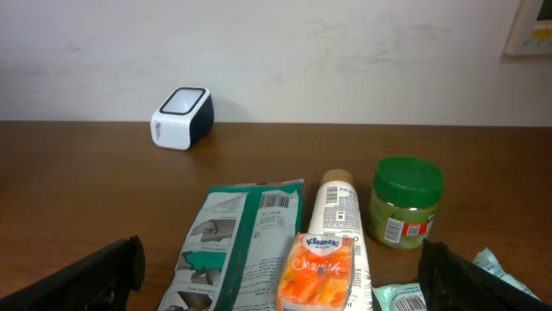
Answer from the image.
Input: Looking at the gripper, is the orange packet off to its left or its right?
Output: right
Input: From the jaws, how far left or right is the barcode at <393, 229> (mm)? A rough figure will do. Number only. Use signs: + is right.
Output: 126
Input: What's the straight-line gap from fingertip to the jar (mm)? A rough figure will do. Number only.
Output: 215
Input: how much up/down does the arm need to go, in the tool frame, to face the orange packet straight on
Answer in mm. A rough figure will do. Number only. Count down as positive.
Output: 108
Input: What advance is still needed to bring the fingertips level with the barcode at <393, 229> (mm)? A rough figure will do. Number only.
Output: 164
